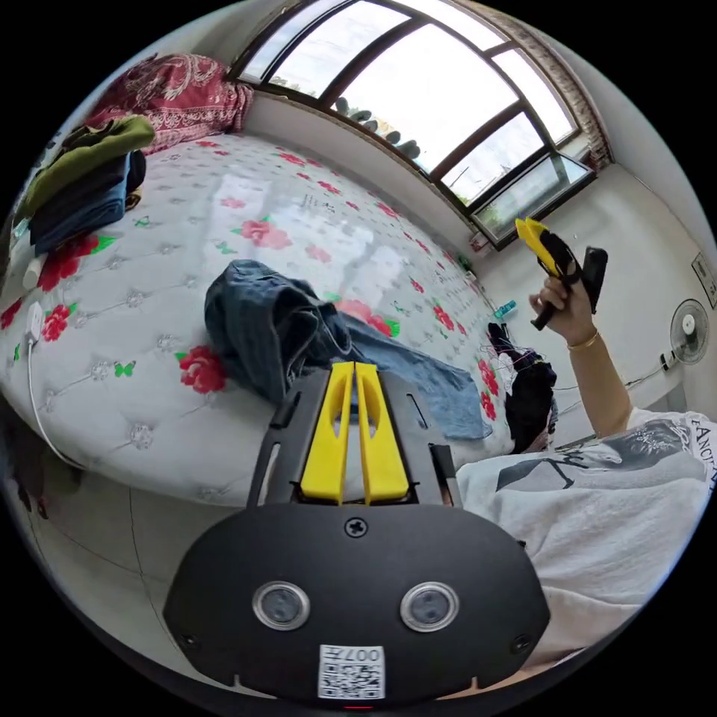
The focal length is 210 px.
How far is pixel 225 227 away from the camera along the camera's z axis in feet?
1.28

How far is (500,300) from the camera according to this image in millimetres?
1821

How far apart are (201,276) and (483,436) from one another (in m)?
0.87

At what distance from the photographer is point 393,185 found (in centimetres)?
140.2

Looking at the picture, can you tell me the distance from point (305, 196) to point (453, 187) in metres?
1.89

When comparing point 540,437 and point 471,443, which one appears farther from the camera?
point 540,437

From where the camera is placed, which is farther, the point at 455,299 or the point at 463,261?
the point at 463,261

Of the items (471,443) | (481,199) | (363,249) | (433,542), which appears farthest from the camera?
(481,199)

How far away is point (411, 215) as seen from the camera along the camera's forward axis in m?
1.63

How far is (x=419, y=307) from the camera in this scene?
753mm

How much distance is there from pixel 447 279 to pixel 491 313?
833mm

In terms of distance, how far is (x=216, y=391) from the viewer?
25.3 cm

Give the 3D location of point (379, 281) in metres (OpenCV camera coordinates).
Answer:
(0.058, -0.272, 0.667)

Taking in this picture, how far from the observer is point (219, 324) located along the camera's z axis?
248mm

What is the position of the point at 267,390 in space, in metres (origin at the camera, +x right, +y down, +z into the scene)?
(-0.128, 0.038, 0.268)

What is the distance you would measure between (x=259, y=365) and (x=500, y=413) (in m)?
0.98

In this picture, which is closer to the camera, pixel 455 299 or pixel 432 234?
pixel 455 299

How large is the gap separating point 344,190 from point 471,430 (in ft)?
4.66

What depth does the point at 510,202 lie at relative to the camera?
147.3cm

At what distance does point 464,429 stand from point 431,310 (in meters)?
0.49

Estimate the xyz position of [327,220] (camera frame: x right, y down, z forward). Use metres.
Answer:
(-0.130, -0.541, 0.688)

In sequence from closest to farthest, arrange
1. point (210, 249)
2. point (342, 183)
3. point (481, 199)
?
point (210, 249), point (342, 183), point (481, 199)

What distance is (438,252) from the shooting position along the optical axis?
153.3cm
